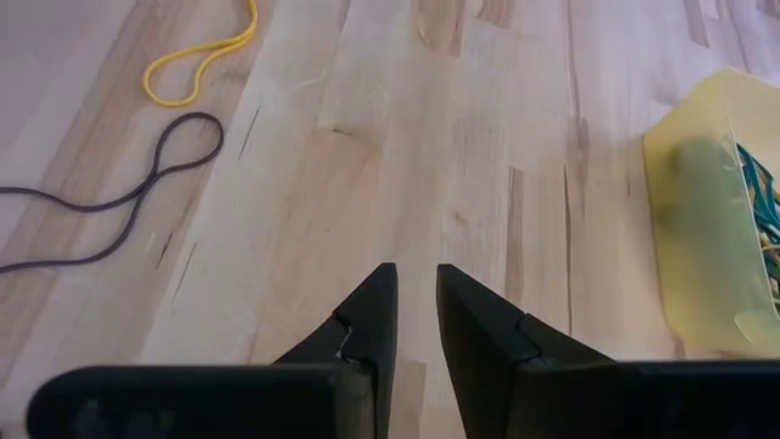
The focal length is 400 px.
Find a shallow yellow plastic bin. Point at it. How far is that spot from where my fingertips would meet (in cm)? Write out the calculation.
Where the fingertips would meet: at (426, 285), depth ≈ 10.9 cm
Shallow yellow plastic bin: at (722, 315), depth ≈ 22.2 cm
Forward = object depth - fingertip depth = 22.2 - 10.9 = 11.3 cm
Right of the fingertips ≈ 17.9 cm
Down from the fingertips ≈ 3.7 cm
Straight-line distance = √(forward² + right² + down²) = √(11.3² + 17.9² + 3.7²) = 21.5 cm
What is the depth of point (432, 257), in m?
0.230
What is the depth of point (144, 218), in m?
0.195
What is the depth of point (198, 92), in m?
0.226
